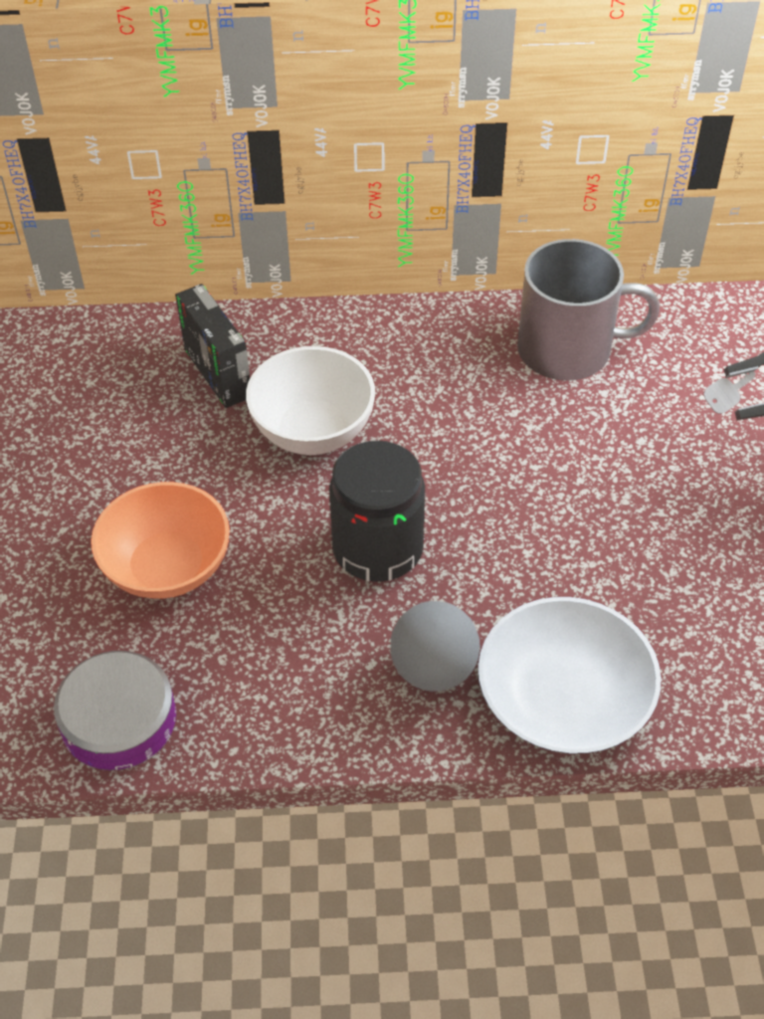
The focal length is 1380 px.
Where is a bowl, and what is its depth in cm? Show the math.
Pixel: (310, 399)
Endpoints: (247, 400), (373, 400)
Size in pixels = 373 - 247 = 126 px
Actual size ≈ 10.8 cm
Distance from the camera = focal length × actual size / size in pixels = 1380 × 10.8 / 126 = 118.3 cm
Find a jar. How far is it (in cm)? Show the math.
Pixel: (377, 510)
Endpoints: (377, 440), (377, 581)
Size in pixels = 581 - 440 = 141 px
Actual size ≈ 11.3 cm
Distance from the camera = focal length × actual size / size in pixels = 1380 × 11.3 / 141 = 110.6 cm
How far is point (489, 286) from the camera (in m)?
1.610
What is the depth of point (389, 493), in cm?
103.5
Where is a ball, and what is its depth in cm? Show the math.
Pixel: (435, 646)
Endpoints: (403, 677), (466, 614)
Size in pixels = √((466 - 403)² + (677 - 614)²) = 89 px
Actual size ≈ 6.5 cm
Distance from the camera = focal length × actual size / size in pixels = 1380 × 6.5 / 89 = 100.8 cm
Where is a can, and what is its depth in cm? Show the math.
Pixel: (115, 710)
Endpoints: (58, 729), (171, 691)
Size in pixels = √((171 - 58)² + (729 - 691)²) = 119 px
Actual size ≈ 8.4 cm
Distance from the camera = focal length × actual size / size in pixels = 1380 × 8.4 / 119 = 97.4 cm
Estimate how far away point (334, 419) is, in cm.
120.6
